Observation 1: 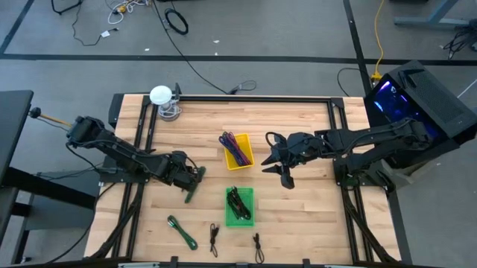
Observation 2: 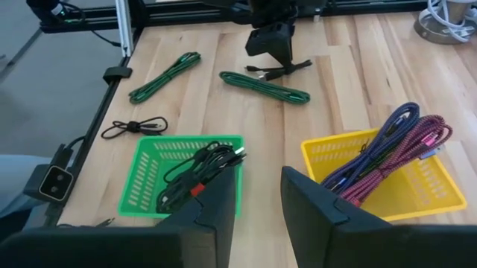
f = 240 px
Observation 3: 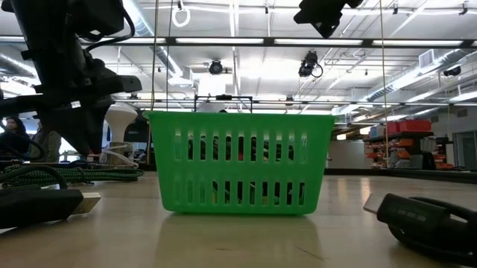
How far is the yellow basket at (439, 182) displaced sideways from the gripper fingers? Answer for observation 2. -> right by 22.8 cm
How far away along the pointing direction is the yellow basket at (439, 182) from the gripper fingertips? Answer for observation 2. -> 14.8 cm
